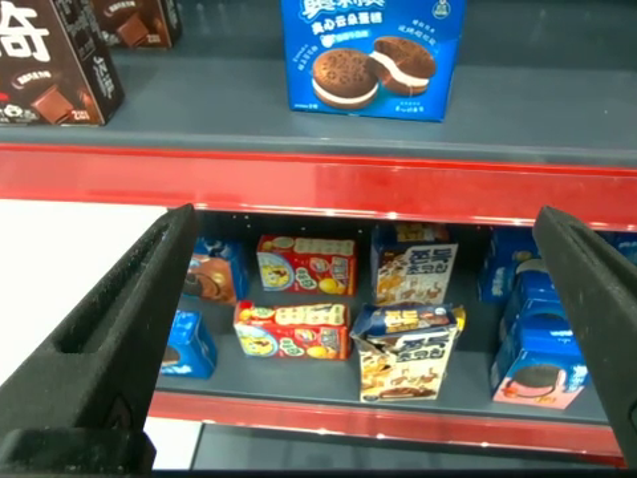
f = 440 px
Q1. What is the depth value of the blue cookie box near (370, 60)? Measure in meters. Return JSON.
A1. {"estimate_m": 0.276}

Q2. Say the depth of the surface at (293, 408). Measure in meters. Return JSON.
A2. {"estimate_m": 0.580}

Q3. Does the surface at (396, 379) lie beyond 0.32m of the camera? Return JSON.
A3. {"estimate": true}

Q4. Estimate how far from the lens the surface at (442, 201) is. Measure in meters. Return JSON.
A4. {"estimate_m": 0.281}

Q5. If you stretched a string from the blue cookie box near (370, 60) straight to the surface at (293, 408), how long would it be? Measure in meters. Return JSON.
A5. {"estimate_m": 0.461}

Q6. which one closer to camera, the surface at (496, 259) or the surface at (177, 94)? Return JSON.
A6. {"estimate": "surface at (177, 94)"}

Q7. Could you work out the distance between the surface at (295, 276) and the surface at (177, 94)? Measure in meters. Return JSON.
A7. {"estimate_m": 0.384}

